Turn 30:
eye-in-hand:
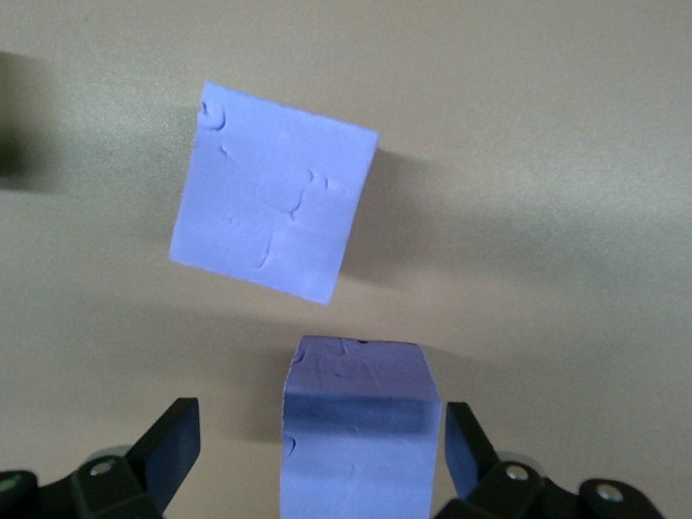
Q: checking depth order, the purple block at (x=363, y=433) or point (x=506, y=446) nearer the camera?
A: the purple block at (x=363, y=433)
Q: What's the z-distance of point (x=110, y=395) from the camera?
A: 21.9 cm
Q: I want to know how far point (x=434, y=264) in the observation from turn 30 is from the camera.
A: 20.6 cm
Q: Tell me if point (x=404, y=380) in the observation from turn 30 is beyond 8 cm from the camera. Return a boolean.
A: true
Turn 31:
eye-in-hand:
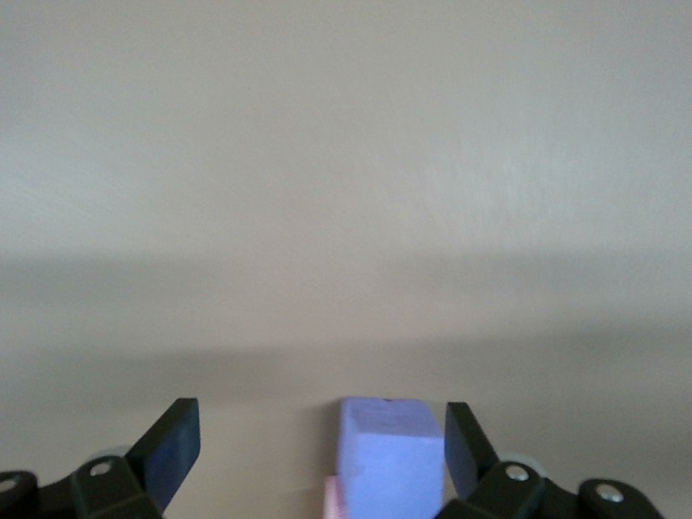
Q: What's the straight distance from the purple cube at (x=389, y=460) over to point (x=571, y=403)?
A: 17.3 cm
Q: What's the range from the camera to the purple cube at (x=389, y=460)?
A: 24.9 cm
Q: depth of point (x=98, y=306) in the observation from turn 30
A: 21.0 cm
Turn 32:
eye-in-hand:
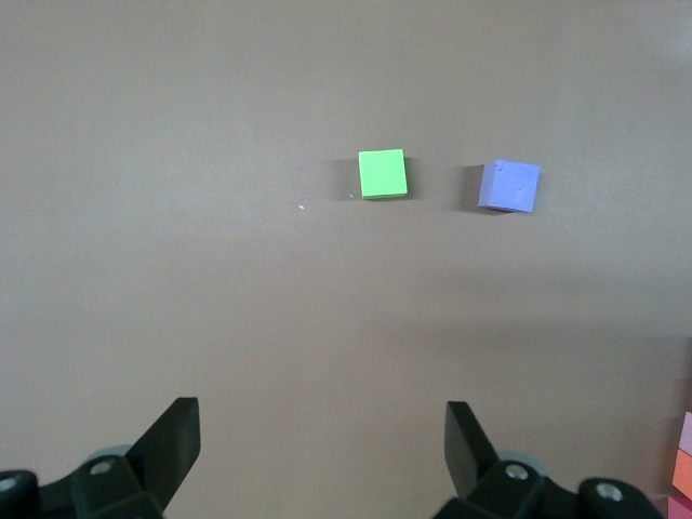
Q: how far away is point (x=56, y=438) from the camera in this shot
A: 67.4 cm
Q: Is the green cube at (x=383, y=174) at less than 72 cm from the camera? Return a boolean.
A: true
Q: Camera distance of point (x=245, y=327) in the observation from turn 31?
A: 29.7 cm
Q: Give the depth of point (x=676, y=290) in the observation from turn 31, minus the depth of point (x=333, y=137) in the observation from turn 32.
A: -28.9 cm
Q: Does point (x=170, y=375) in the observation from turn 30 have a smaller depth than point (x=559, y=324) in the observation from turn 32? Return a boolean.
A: true
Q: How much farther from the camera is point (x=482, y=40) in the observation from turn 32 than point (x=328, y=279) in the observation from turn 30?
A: 45.9 cm
